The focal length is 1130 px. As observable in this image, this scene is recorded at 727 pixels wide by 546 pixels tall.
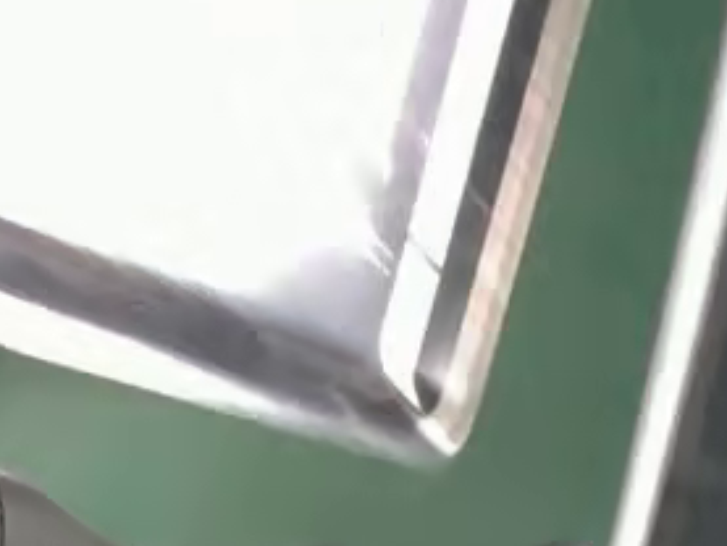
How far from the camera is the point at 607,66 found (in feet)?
1.880

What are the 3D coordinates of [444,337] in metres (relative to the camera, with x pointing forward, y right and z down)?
(0.307, 0.022, 0.018)

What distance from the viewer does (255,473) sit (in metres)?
0.396

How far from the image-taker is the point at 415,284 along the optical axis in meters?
0.300

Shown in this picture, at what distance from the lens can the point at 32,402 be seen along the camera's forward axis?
312 millimetres

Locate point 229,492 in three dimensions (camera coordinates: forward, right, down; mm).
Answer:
(387, -47, 76)

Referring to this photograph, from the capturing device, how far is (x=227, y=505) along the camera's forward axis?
0.386 metres

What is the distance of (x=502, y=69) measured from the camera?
1.037ft

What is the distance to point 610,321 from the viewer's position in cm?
61.2

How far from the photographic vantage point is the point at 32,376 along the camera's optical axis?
0.311 metres

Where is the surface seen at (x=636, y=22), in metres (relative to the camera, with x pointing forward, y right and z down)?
(0.591, 0.138, -0.127)

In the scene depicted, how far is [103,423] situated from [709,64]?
466 millimetres

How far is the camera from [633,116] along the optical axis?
0.601m
